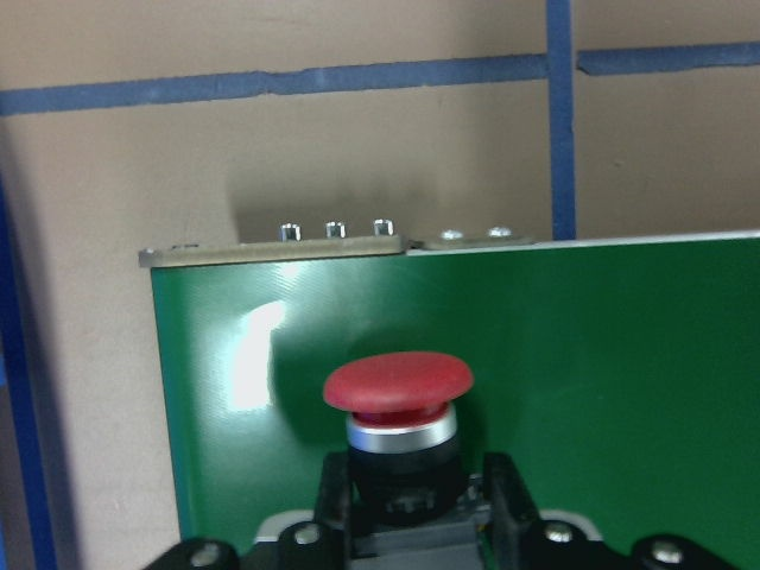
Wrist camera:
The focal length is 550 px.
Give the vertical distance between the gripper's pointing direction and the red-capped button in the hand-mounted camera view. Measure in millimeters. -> 31 mm up.
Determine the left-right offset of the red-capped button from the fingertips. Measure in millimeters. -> 12 mm left.
